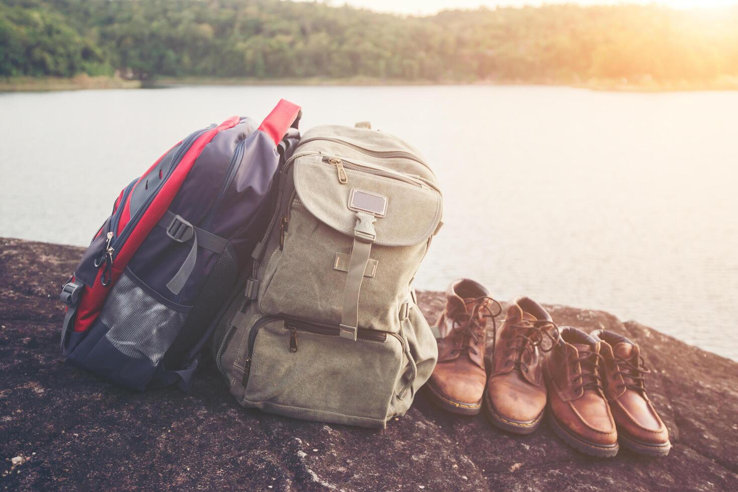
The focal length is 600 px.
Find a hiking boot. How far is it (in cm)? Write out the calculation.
Pixel: (520, 368)
Edges: (511, 432), (529, 298)
Size in the image = √((529 − 511)² + (432 − 298)²) = 135 px
Real size ≈ 21.9 cm
Distance from the camera = focal length × real size ÷ size in the image = 600 × 21.9 ÷ 135 = 97.3 cm
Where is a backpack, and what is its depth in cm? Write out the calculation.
Pixel: (336, 285)
Edges: (303, 418), (374, 130)
Size in the image = √((374 − 303)² + (418 − 130)²) = 297 px
Real size ≈ 42.4 cm
Distance from the camera = focal length × real size ÷ size in the image = 600 × 42.4 ÷ 297 = 85.7 cm
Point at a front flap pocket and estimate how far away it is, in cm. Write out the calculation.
Pixel: (321, 372)
Edges: (247, 363), (396, 380)
Size in the image = √((396 − 247)² + (380 − 363)²) = 150 px
Real size ≈ 21.6 cm
Distance from the camera = focal length × real size ÷ size in the image = 600 × 21.6 ÷ 150 = 86.4 cm
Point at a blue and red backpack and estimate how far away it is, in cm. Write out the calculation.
Pixel: (176, 252)
Edges: (96, 372), (282, 100)
Size in the image = √((282 − 96)² + (372 − 100)²) = 330 px
Real size ≈ 47.1 cm
Distance from the camera = focal length × real size ÷ size in the image = 600 × 47.1 ÷ 330 = 85.6 cm
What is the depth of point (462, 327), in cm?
101.0
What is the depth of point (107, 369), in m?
0.853
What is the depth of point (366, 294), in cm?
83.2
